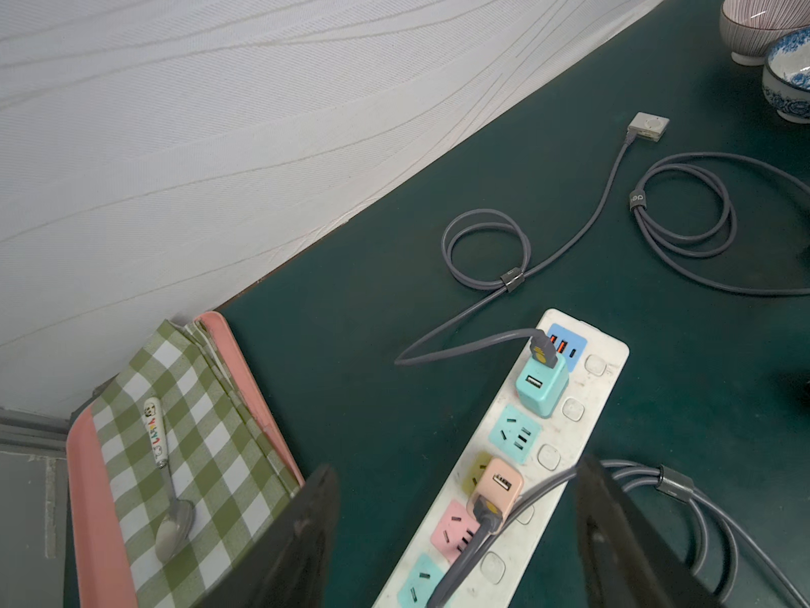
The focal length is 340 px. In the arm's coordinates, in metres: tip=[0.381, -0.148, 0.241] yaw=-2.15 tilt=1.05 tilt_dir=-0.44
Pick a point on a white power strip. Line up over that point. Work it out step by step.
White power strip: pixel (539, 444)
Where the gripper would land: (498, 507)
Gap right in the image ≈ 0.031 m
Gap up in the image ≈ 0.042 m
Image right, in the arm's axes = (cos(yaw), sin(yaw)) = (cos(-2.15), sin(-2.15)) = (-0.547, -0.837)
Image up, in the arm's axes = (-sin(yaw), cos(yaw)) = (0.837, -0.547)
Move = gap right · image right + gap up · image up = 0.031 · (-0.547, -0.837) + 0.042 · (0.837, -0.547) = (0.018, -0.049) m
New position = tip + move = (0.381, -0.148) + (0.018, -0.049) = (0.399, -0.197) m
Length of the move = √(0.018² + (-0.049)²) = 0.052 m
Lined up already (within 0.02 m)? 0.052 ≥ 0.02, so no
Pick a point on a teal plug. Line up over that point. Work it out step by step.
Teal plug: pixel (542, 381)
Where the gripper would land: (498, 507)
Gap right in the image ≈ 0.039 m
Gap up in the image ≈ 0.075 m
Image right, in the arm's axes = (cos(yaw), sin(yaw)) = (cos(-2.15), sin(-2.15)) = (-0.547, -0.837)
Image up, in the arm's axes = (-sin(yaw), cos(yaw)) = (0.837, -0.547)
Move = gap right · image right + gap up · image up = 0.039 · (-0.547, -0.837) + 0.075 · (0.837, -0.547) = (0.041, -0.074) m
New position = tip + move = (0.381, -0.148) + (0.041, -0.074) = (0.422, -0.222) m
Length of the move = √(0.041² + (-0.074)²) = 0.085 m
Lined up already (within 0.02 m)? 0.085 ≥ 0.02, so no
